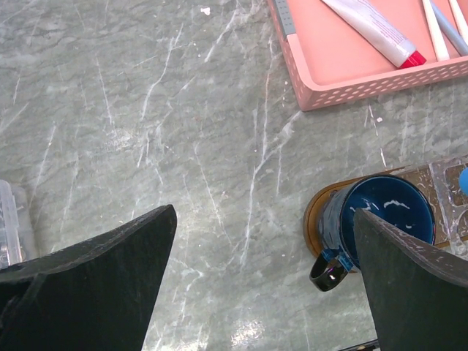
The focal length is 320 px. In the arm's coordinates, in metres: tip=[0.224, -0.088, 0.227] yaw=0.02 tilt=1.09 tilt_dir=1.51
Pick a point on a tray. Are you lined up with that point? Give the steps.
Tray: pixel (312, 219)
Going straight down, the gripper lands at: (242, 229)
Offset right in the image ≈ 0.074 m
Offset up in the image ≈ 0.011 m
Image right, in the arm's axes = (cos(yaw), sin(yaw)) = (cos(0.02), sin(0.02)) = (1.000, 0.020)
Image up, in the arm's axes = (-sin(yaw), cos(yaw)) = (-0.020, 1.000)
Move = offset right × image right + offset up × image up = 0.074 × (1.000, 0.020) + 0.011 × (-0.020, 1.000) = (0.074, 0.012) m
Goal = tip + move = (0.224, -0.088) + (0.074, 0.012) = (0.298, -0.076) m
Distance to move = √(0.074² + 0.012²) = 0.075 m
Lined up (within 0.02 m)? 0.075 ≥ 0.02, so no
